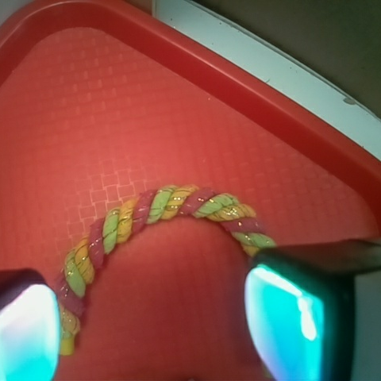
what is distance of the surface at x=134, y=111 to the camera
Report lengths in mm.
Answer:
Approx. 162 millimetres.
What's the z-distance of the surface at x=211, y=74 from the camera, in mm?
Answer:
Approx. 162 millimetres.
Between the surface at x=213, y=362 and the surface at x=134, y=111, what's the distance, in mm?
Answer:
Approx. 156 millimetres.
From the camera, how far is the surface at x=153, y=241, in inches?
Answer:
Approx. 6 inches.
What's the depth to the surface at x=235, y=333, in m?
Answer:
Approx. 0.15 metres.
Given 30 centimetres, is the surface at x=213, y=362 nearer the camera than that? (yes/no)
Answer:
Yes.
